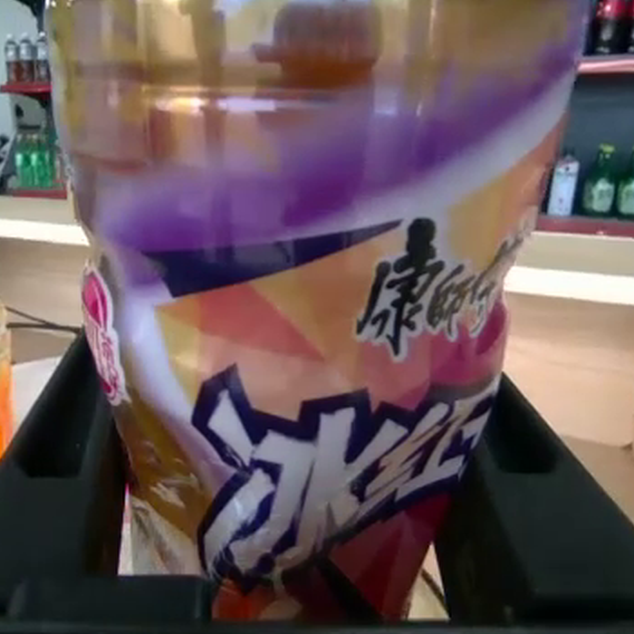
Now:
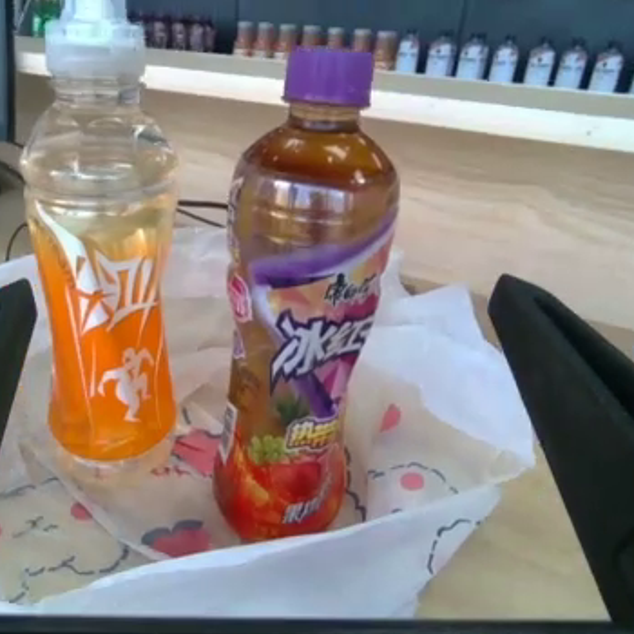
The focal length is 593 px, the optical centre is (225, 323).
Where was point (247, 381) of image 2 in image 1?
hidden
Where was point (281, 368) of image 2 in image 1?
hidden
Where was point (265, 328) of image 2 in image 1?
hidden
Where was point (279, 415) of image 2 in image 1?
hidden
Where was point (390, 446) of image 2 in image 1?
hidden
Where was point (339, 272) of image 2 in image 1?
hidden
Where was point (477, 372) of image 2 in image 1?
hidden
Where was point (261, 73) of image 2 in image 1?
hidden
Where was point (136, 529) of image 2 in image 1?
out of view
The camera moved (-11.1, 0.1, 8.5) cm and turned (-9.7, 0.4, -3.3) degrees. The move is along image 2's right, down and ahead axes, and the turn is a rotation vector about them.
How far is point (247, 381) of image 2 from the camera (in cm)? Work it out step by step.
In image 1: hidden, so can't triangulate
Depth ≈ 24.3 cm
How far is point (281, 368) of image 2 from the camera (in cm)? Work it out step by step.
In image 1: hidden, so can't triangulate
Depth ≈ 22.6 cm
